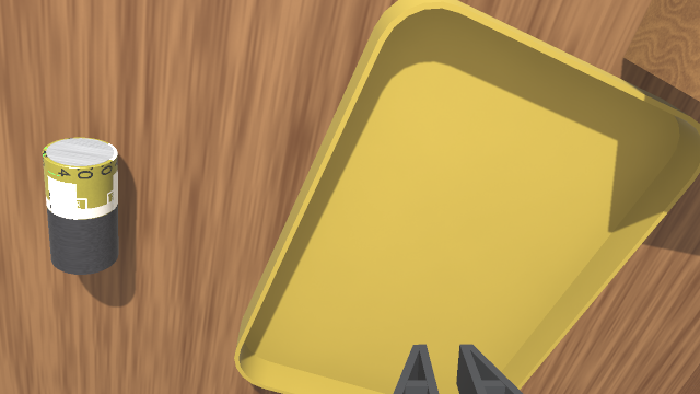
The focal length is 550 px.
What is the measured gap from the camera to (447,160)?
22.9 cm

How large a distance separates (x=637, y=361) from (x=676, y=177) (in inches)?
4.83

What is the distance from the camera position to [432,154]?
22.8 cm

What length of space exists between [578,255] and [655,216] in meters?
0.039

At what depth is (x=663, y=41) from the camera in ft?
0.630

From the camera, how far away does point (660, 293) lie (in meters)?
0.275

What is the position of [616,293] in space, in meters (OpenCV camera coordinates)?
(0.133, 0.048, 0.273)

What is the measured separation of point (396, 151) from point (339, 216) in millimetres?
39

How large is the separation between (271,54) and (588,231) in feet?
0.529

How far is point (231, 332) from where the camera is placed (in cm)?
27.6

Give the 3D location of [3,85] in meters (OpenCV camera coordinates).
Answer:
(-0.132, -0.042, 0.209)

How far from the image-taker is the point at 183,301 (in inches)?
10.42

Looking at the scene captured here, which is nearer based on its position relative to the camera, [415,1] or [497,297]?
[415,1]

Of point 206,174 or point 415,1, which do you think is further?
point 206,174

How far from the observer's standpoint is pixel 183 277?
0.257 meters

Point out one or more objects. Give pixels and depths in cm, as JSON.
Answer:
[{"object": "tray", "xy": [459, 207], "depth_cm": 24.1}, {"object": "battery", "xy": [82, 204], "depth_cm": 20.7}]

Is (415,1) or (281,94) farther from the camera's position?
(281,94)

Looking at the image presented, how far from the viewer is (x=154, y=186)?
23.3cm
